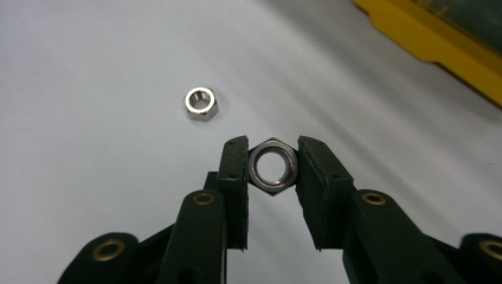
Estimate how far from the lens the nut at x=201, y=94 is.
From the look of it, the nut at x=201, y=94 is 18.2 centimetres from the camera.
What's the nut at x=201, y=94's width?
Width-wise, the nut at x=201, y=94 comes in at 2.2 centimetres.
